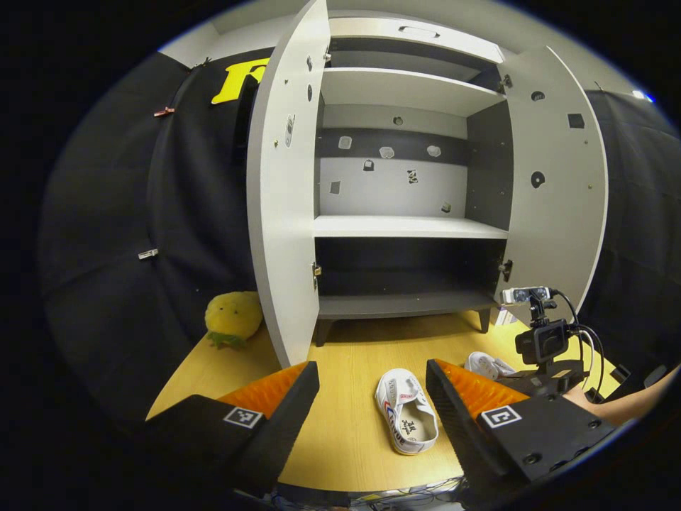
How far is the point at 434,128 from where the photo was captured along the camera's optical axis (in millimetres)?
595

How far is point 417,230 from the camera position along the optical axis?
436 mm

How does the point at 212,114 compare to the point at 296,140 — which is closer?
the point at 296,140

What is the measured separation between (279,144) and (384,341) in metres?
0.536

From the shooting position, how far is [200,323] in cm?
90.4

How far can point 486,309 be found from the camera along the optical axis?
19.62 inches

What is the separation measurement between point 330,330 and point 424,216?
49.1 cm

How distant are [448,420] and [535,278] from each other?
422mm

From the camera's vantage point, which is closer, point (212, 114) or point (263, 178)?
point (263, 178)

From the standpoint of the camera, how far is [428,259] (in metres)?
0.720

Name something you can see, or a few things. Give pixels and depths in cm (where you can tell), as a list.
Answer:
- striped shoe (407, 415): 29.5 cm
- yellow plush toy (233, 319): 55.6 cm
- held shoe (486, 365)

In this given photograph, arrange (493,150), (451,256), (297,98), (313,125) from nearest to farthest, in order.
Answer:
(297,98), (313,125), (493,150), (451,256)

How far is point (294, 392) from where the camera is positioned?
0.103m

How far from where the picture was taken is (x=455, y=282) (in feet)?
1.946

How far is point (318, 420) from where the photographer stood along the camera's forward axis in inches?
12.19

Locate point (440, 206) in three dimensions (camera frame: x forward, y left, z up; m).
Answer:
(0.682, -0.328, 0.185)

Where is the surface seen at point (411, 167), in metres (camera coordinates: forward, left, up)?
(0.648, -0.219, 0.323)

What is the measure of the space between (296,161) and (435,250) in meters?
0.582
